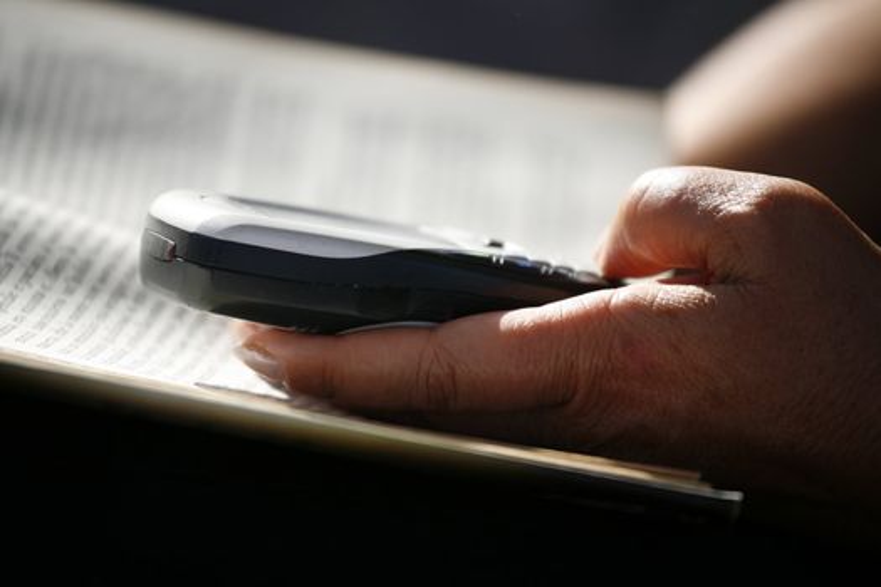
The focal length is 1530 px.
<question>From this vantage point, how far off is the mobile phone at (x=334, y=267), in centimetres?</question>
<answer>About 30.1 centimetres from the camera.</answer>
